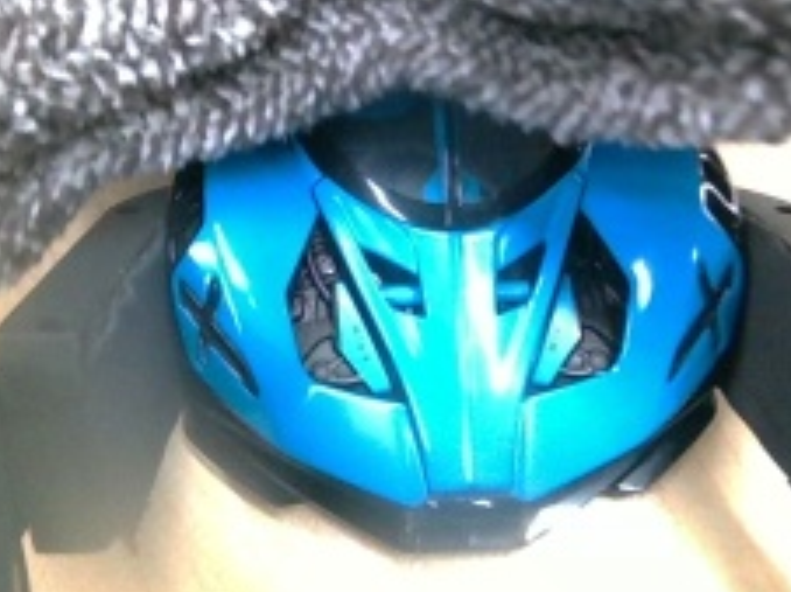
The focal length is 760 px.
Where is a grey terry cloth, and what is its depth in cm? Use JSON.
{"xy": [68, 1], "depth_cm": 7.3}
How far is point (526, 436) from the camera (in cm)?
7.7
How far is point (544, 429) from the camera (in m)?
0.07
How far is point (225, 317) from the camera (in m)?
0.07
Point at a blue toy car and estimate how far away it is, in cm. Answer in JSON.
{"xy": [460, 285], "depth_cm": 7.5}
